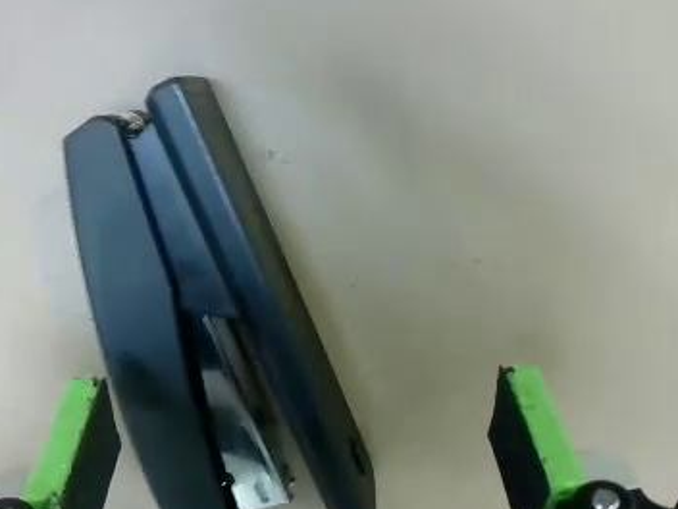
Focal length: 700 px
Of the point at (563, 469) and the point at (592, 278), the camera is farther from the point at (592, 278).
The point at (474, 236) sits 186 millimetres from the camera.
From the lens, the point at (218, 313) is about 157 millimetres away.
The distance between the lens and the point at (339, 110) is 177 millimetres.
